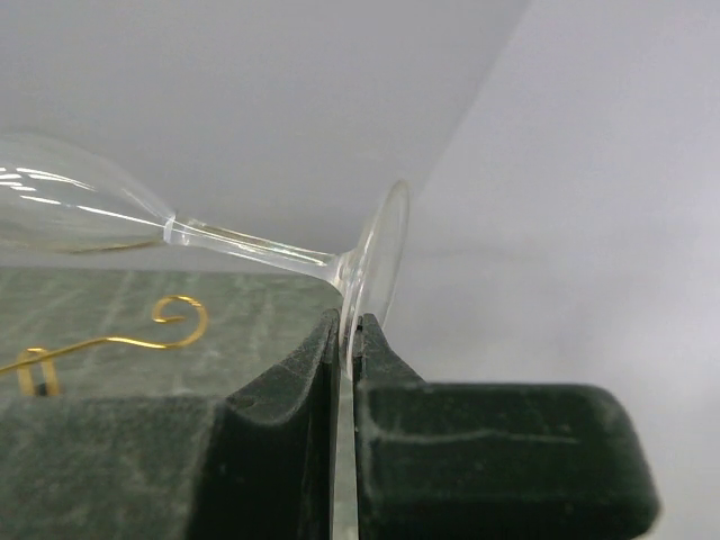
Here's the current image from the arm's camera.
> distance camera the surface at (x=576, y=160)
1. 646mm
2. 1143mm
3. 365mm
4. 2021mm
3.
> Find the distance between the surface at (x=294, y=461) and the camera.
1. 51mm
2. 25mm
1.
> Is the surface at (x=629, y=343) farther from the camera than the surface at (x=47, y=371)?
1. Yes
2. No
2.
